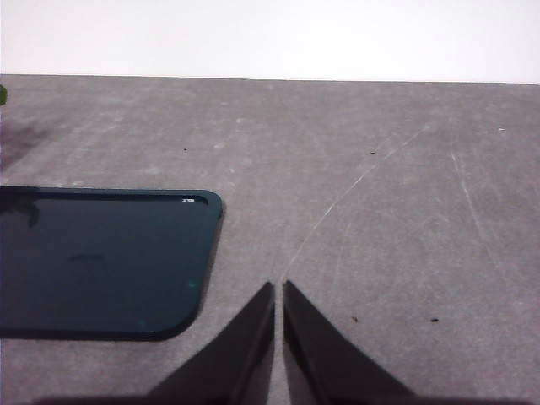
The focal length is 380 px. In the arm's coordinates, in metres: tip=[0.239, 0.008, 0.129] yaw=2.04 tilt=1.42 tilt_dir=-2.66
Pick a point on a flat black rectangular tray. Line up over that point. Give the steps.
Flat black rectangular tray: pixel (102, 262)
Where the gripper would land: below the picture
Offset right in the picture ≈ -0.139 m
Offset up in the picture ≈ 0.138 m
Picture right, in the arm's axes = (cos(yaw), sin(yaw)) = (cos(2.04), sin(2.04)) = (-0.452, 0.892)
Picture up, in the arm's axes = (-sin(yaw), cos(yaw)) = (-0.892, -0.452)
Move = offset right × picture right + offset up × picture up = -0.139 × (-0.452, 0.892) + 0.138 × (-0.892, -0.452) = (-0.060, -0.186) m
New position = tip + move = (0.239, 0.008) + (-0.060, -0.186) = (0.179, -0.178) m
Distance to move = √((-0.060)² + (-0.186)²) = 0.195 m
Already lined up (within 0.02 m)? 0.195 ≥ 0.02, so no
